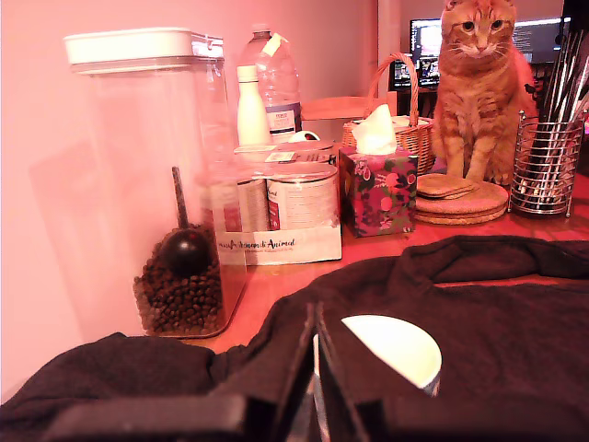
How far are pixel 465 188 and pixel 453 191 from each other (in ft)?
0.083

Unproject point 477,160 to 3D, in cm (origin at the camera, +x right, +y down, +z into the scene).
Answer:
(31.4, -11.2, 73.0)

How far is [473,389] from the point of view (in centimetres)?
33.6

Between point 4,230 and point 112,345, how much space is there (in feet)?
0.636

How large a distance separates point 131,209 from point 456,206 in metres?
0.474

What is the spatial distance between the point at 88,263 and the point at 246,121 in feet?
0.989

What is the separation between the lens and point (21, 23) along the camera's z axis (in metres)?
0.445

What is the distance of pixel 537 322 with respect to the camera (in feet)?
1.330

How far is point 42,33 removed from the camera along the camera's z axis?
1.534ft

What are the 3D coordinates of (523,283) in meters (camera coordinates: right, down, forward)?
(0.260, 0.067, 0.481)

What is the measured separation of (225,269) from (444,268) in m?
0.249

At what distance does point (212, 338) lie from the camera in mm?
429

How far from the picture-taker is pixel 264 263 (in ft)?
1.886

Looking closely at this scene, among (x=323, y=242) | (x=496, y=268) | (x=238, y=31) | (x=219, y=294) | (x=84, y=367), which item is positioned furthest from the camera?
(x=238, y=31)

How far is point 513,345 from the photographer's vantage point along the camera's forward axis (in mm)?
380

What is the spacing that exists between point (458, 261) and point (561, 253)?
0.118 m

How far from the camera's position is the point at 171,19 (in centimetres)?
68.5

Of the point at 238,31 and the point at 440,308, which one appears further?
the point at 238,31

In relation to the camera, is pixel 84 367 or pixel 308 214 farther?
pixel 308 214

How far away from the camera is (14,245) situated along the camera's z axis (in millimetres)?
444

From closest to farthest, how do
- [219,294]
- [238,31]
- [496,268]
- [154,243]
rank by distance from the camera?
[154,243] < [219,294] < [496,268] < [238,31]

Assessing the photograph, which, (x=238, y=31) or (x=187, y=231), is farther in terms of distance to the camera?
(x=238, y=31)

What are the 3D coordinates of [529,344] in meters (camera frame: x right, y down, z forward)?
(0.210, 0.109, 0.377)
